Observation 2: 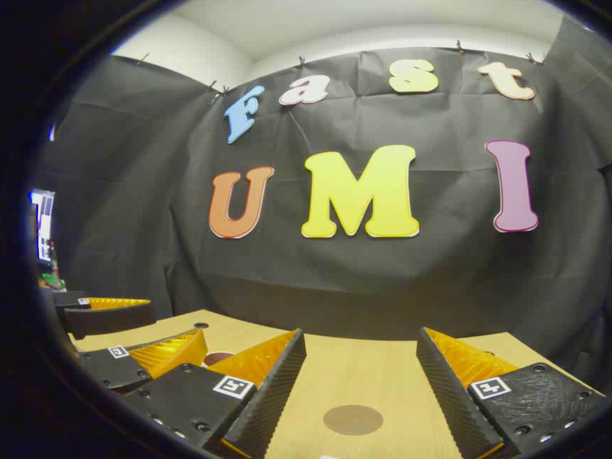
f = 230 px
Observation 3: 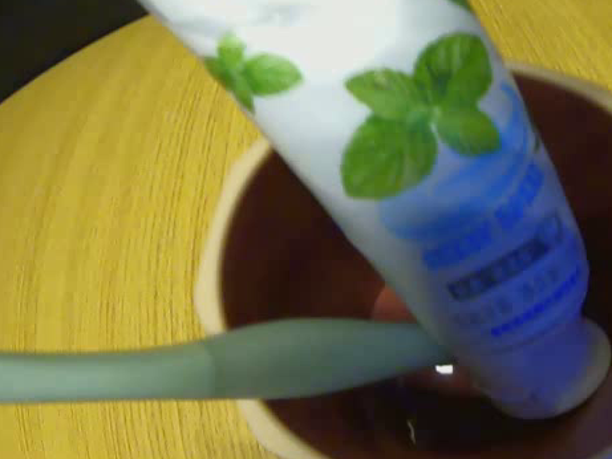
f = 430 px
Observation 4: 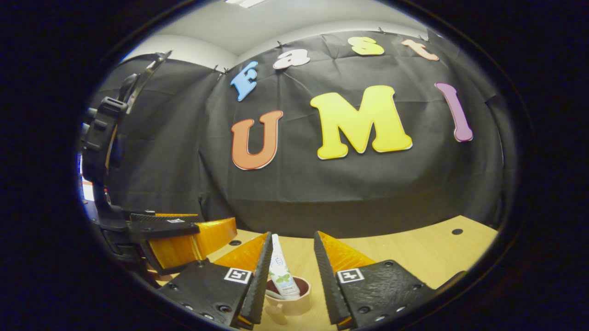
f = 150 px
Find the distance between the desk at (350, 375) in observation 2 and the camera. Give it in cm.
40.3 cm

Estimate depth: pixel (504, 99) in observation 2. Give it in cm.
43.7 cm

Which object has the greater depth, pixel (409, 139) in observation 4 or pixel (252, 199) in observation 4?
pixel (252, 199) in observation 4

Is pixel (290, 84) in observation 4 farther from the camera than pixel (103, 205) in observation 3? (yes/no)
yes

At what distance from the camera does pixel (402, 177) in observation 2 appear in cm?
59.7 cm

